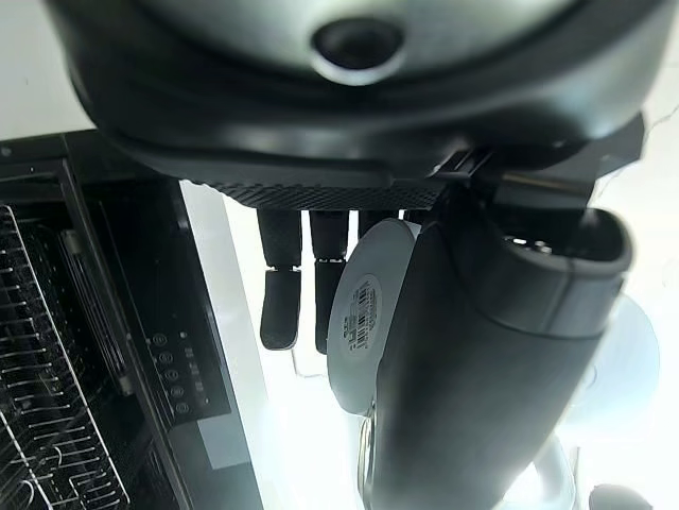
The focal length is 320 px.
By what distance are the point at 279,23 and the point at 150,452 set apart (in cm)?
53.1

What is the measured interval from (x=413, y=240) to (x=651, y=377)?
0.092 m

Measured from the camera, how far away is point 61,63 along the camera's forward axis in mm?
298

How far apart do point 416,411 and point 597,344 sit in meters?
0.034

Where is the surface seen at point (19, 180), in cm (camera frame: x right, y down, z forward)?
(-33.6, -8.8, 31.6)

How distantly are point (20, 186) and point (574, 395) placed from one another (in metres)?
0.470

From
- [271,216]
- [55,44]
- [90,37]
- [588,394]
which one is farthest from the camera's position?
[55,44]

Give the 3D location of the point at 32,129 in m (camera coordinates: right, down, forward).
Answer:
(-0.315, -0.135, 0.308)

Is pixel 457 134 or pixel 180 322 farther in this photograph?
pixel 180 322

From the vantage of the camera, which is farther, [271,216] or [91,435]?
[91,435]

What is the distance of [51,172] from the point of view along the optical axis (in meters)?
0.318

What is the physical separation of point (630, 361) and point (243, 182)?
13.2 centimetres

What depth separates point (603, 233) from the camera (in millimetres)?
54

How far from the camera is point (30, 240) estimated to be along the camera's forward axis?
0.344m

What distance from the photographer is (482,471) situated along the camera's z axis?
6.4cm

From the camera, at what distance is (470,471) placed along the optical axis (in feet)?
0.212

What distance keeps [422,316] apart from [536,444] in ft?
0.107

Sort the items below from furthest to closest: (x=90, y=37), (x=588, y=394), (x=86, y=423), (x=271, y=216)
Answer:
(x=86, y=423) > (x=271, y=216) > (x=588, y=394) > (x=90, y=37)

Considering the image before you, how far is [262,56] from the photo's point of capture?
0.144 ft

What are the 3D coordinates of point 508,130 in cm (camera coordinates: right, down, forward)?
(2.4, -2.2, 5.1)

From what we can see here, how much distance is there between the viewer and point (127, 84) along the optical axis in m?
0.047

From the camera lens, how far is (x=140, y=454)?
16.42 inches

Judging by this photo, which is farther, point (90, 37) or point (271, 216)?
point (271, 216)
